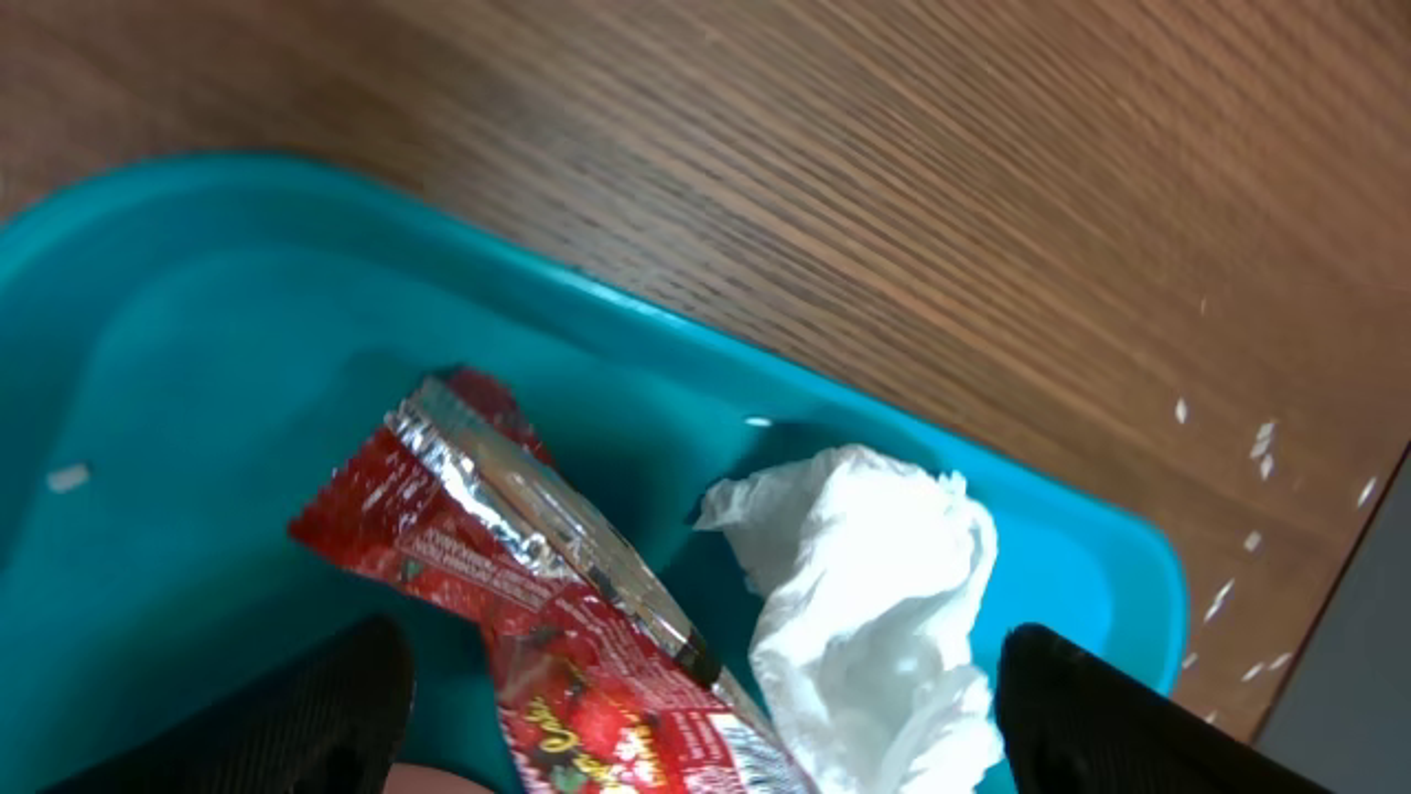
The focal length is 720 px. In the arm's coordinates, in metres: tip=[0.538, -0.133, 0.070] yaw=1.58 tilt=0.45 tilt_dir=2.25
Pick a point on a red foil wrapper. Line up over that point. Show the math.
Red foil wrapper: at (519, 561)
Spot straight below the gripper: (632, 555)
Error right in the picture ~ -0.020 m
Error up in the picture ~ 0.003 m
Picture right, in the arm's axes = (cos(yaw), sin(yaw)) = (cos(1.58), sin(1.58)) = (-0.009, 1.000)
Picture up, in the arm's axes = (-sin(yaw), cos(yaw)) = (-1.000, -0.009)
Move = error right * picture right + error up * picture up = -0.020 * (-0.009, 1.000) + 0.003 * (-1.000, -0.009) = (-0.003, -0.020) m
New position = tip + move = (0.538, -0.133) + (-0.003, -0.020) = (0.535, -0.153) m
Length of the move = sqrt((-0.003)**2 + (-0.020)**2) = 0.02022 m
Lined up before moving (within 0.02 m)? 0.02022 >= 0.02, so no
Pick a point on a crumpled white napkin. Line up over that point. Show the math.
Crumpled white napkin: at (869, 585)
Spot straight below the gripper: (632, 555)
Error right in the picture ~ 0.055 m
Error up in the picture ~ -0.018 m
Picture right, in the arm's axes = (cos(yaw), sin(yaw)) = (cos(1.58), sin(1.58)) = (-0.009, 1.000)
Picture up, in the arm's axes = (-sin(yaw), cos(yaw)) = (-1.000, -0.009)
Move = error right * picture right + error up * picture up = 0.055 * (-0.009, 1.000) + (-0.018) * (-1.000, -0.009) = (0.018, 0.055) m
New position = tip + move = (0.538, -0.133) + (0.018, 0.055) = (0.556, -0.078) m
Length of the move = sqrt(0.018**2 + 0.055**2) = 0.058 m
Lined up before moving (within 0.02 m)? 0.058 >= 0.02, so no
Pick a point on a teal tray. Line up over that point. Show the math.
Teal tray: at (199, 331)
Spot straight below the gripper: (632, 555)
Error right in the picture ~ -0.072 m
Error up in the picture ~ 0.039 m
Picture right, in the arm's axes = (cos(yaw), sin(yaw)) = (cos(1.58), sin(1.58)) = (-0.009, 1.000)
Picture up, in the arm's axes = (-sin(yaw), cos(yaw)) = (-1.000, -0.009)
Move = error right * picture right + error up * picture up = -0.072 * (-0.009, 1.000) + 0.039 * (-1.000, -0.009) = (-0.038, -0.072) m
New position = tip + move = (0.538, -0.133) + (-0.038, -0.072) = (0.500, -0.205) m
Length of the move = sqrt((-0.038)**2 + (-0.072)**2) = 0.081 m
Lined up before moving (within 0.02 m)? 0.081 >= 0.02, so no
